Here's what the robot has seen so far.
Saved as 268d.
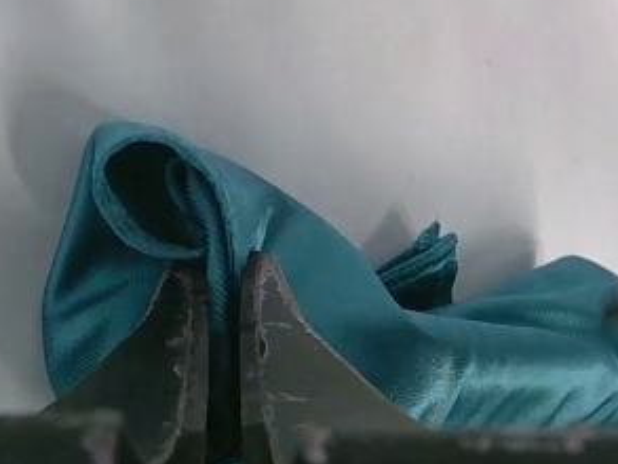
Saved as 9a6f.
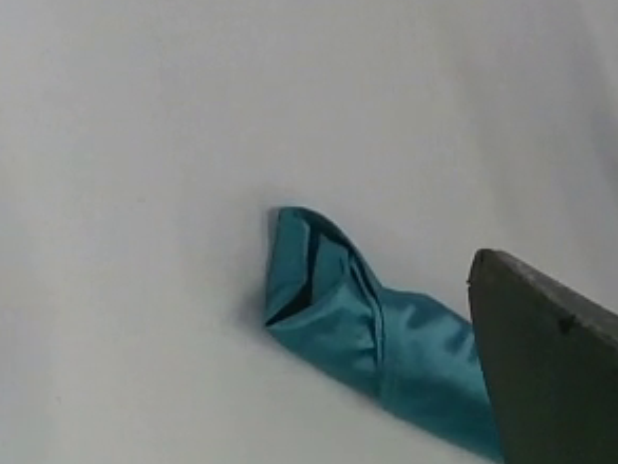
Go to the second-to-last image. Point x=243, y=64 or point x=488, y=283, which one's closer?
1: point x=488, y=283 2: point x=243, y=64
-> 2
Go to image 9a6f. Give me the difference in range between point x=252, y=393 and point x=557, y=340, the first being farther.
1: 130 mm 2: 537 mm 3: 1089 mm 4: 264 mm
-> 4
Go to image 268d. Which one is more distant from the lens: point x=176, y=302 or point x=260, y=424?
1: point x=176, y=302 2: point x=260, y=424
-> 1
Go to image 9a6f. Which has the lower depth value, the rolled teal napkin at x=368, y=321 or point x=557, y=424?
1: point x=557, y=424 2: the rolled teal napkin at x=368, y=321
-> 1
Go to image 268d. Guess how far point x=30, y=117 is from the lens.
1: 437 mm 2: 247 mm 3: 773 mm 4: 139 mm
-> 4
